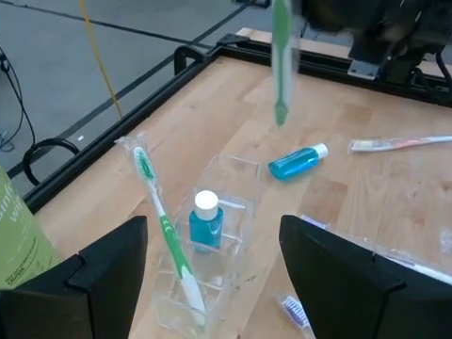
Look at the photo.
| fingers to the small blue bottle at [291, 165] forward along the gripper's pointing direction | 311 mm |
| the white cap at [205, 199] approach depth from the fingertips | 187 mm |
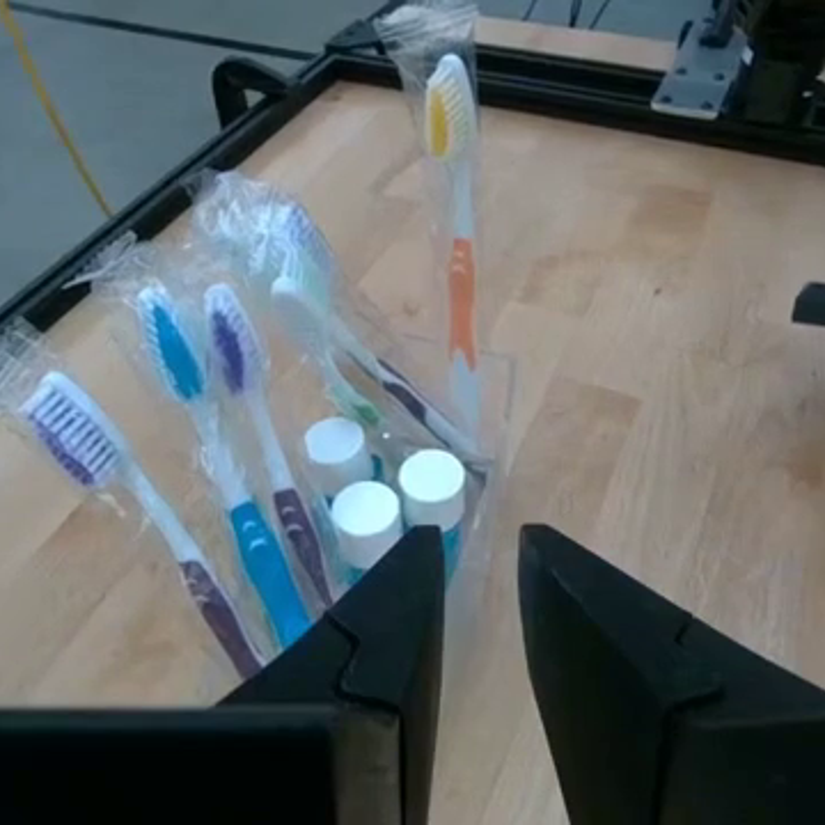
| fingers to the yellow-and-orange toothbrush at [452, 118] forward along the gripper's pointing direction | 151 mm |
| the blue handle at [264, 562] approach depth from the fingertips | 93 mm |
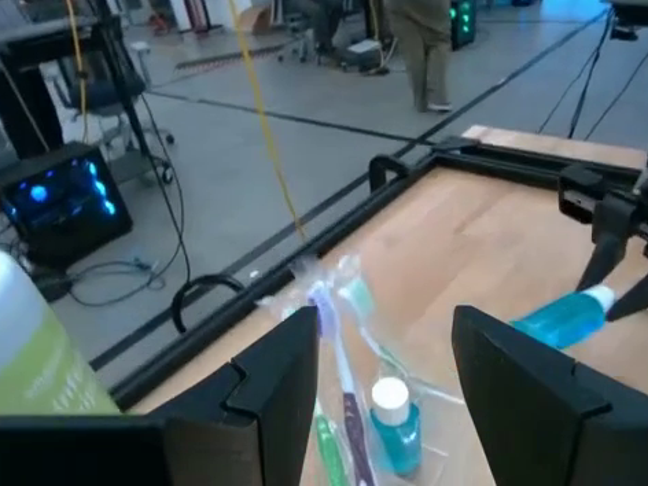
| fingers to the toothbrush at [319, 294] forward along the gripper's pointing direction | 356 mm |
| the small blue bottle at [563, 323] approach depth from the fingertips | 189 mm |
